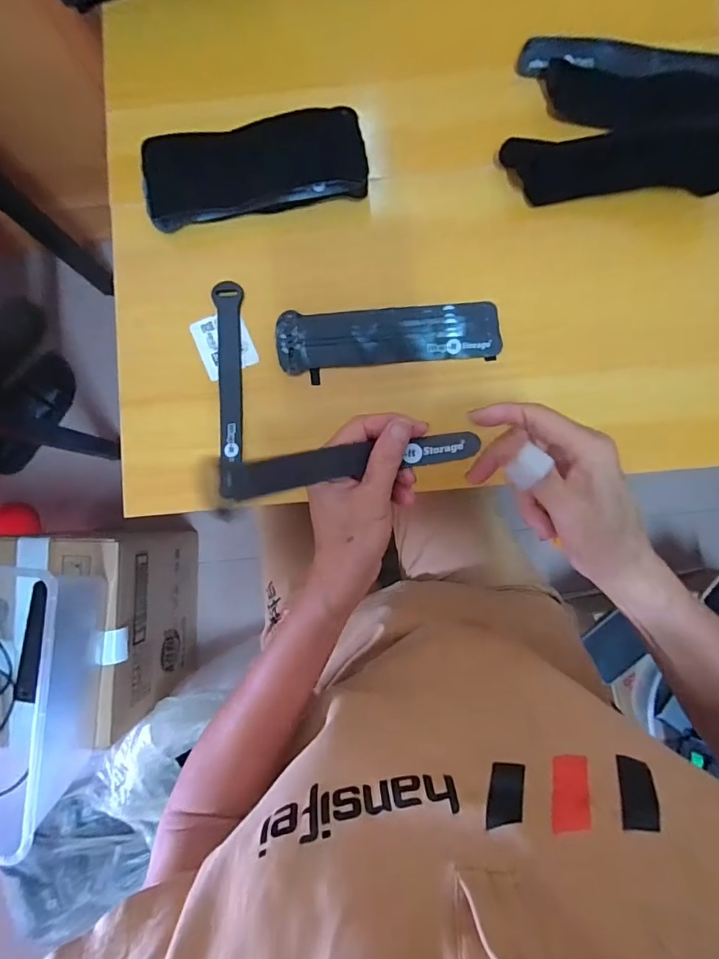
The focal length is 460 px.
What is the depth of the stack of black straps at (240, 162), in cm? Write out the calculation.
Edge pixels: (143, 188), (365, 148)
Physical span ≈ 20.8 cm
Apparent span = √((365 - 143)² + (188 - 148)²) = 226 px
Depth = focal length · physical span / apparent span = 460 · 20.8 / 226 = 42.3 cm
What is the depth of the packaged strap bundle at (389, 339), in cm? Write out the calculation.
Edge pixels: (277, 349), (501, 338)
Physical span ≈ 20.4 cm
Apparent span = √((501 - 277)² + (349 - 338)²) = 224 px
Depth = focal length · physical span / apparent span = 460 · 20.4 / 224 = 41.9 cm
